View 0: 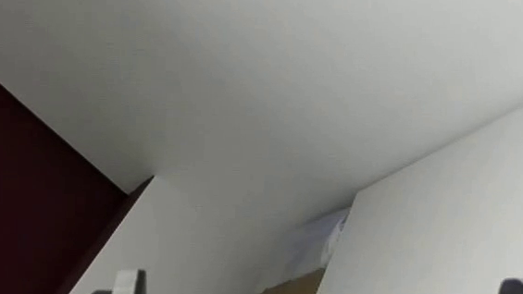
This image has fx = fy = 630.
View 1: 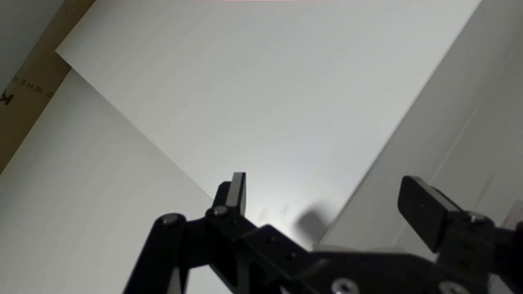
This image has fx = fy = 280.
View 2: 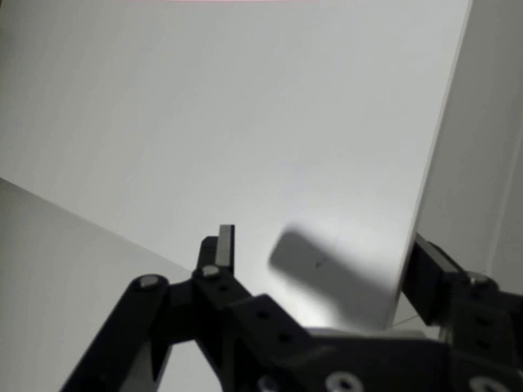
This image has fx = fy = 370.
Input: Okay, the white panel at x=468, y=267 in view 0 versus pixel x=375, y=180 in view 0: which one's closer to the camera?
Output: the white panel at x=468, y=267 in view 0
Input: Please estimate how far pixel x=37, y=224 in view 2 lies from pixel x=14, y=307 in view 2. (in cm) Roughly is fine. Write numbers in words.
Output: fourteen centimetres
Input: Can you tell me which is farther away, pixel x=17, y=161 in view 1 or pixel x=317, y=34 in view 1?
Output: pixel x=17, y=161 in view 1
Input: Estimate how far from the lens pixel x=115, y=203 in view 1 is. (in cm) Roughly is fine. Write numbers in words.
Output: forty-four centimetres
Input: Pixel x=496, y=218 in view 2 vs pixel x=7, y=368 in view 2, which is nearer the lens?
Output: pixel x=496, y=218 in view 2
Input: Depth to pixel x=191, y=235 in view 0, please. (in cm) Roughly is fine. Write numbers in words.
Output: one hundred fifty-eight centimetres
